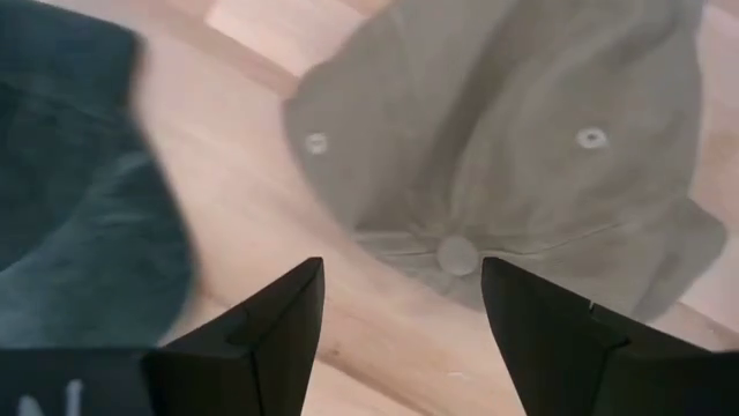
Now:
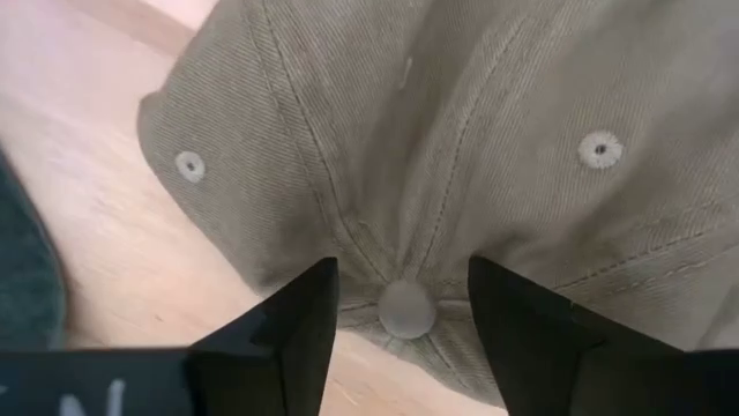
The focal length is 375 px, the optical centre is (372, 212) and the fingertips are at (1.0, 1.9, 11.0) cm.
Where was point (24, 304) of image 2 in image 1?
[172, 265]
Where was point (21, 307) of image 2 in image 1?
[170, 267]
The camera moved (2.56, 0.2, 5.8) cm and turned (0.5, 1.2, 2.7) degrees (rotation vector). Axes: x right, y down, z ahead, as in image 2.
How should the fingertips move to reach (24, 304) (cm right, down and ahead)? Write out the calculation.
Match in image 1: (172, 265)
Lens distortion: small
Without the rotation = (172, 265) rotated by (-0.5, -1.2, -2.7) degrees = (164, 279)
Parallax in x = 164 - 24 = 140 px
Pixels from centre = 164 - 372 = -208 px
Depth = (focal length * move right - pixels from centre * move ahead) / parallax = (375 * 2.56 - (-208) * 5.8) / 140 = (960 - (-1206.4)) / 140 = 2166.4 / 140 = 15.5 cm
Right of the camera ~ -14.6 cm
Down from the camera ~ 3.9 cm
From the fingertips = (right, down, depth) - fingertips = (-14.6, 3.9, 15.5) - (1.0, 1.9, 11.0) = (-15.6, 2.0, 4.5) cm
Between the fingers? no
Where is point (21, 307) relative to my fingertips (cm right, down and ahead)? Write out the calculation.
Match in image 1: (170, 267)
Lens distortion: small
Without the rotation = (170, 267) rotated by (-0.5, -1.2, -2.7) degrees = (162, 281)
Parallax in x = 162 - 21 = 141 px
Pixels from centre = 162 - 372 = -210 px
Depth = (focal length * move right - pixels from centre * move ahead) / parallax = (375 * 2.56 - (-210) * 5.8) / 141 = (960 - (-1218)) / 141 = 2178 / 141 = 15.4 cm
Right of the camera ~ -14.6 cm
Down from the camera ~ 4.0 cm
From the fingertips = (right, down, depth) - fingertips = (-14.6, 4.0, 15.4) - (1.0, 1.9, 11.0) = (-15.6, 2.1, 4.4) cm
Between the fingers? no
